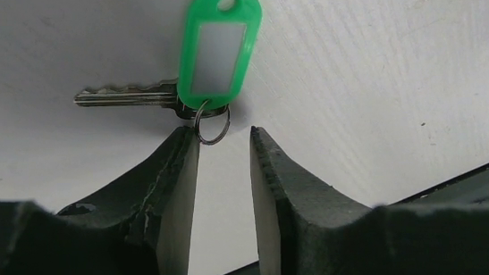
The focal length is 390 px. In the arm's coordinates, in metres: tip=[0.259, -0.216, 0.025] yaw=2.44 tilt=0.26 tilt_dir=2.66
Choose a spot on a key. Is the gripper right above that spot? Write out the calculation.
Key: pixel (159, 94)
Spot straight below the gripper: (219, 124)
Offset right in the image ≈ -0.020 m
Offset up in the image ≈ 0.025 m
Image right, in the arm's axes = (cos(yaw), sin(yaw)) = (cos(2.44), sin(2.44)) = (-0.764, 0.645)
Image up, in the arm's axes = (-sin(yaw), cos(yaw)) = (-0.645, -0.764)
Move = offset right · image right + offset up · image up = -0.020 · (-0.764, 0.645) + 0.025 · (-0.645, -0.764) = (-0.001, -0.032) m
New position = tip + move = (0.259, -0.216) + (-0.001, -0.032) = (0.258, -0.248) m
Distance to move = √((-0.001)² + (-0.032)²) = 0.032 m
Lined up (within 0.02 m)? 0.032 ≥ 0.02, so no
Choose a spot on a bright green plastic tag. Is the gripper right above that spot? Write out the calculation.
Bright green plastic tag: pixel (223, 24)
Spot straight below the gripper: (219, 124)
Offset right in the image ≈ 0.001 m
Offset up in the image ≈ 0.052 m
Image right, in the arm's axes = (cos(yaw), sin(yaw)) = (cos(2.44), sin(2.44)) = (-0.764, 0.645)
Image up, in the arm's axes = (-sin(yaw), cos(yaw)) = (-0.645, -0.764)
Move = offset right · image right + offset up · image up = 0.001 · (-0.764, 0.645) + 0.052 · (-0.645, -0.764) = (-0.034, -0.039) m
New position = tip + move = (0.259, -0.216) + (-0.034, -0.039) = (0.225, -0.255) m
Distance to move = √((-0.034)² + (-0.039)²) = 0.052 m
Lined up (within 0.02 m)? 0.052 ≥ 0.02, so no
